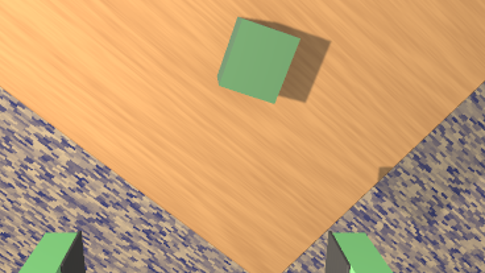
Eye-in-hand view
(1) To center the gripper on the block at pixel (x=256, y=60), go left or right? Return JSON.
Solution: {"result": "right"}
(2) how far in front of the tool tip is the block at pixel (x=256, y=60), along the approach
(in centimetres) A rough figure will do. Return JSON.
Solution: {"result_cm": 20}
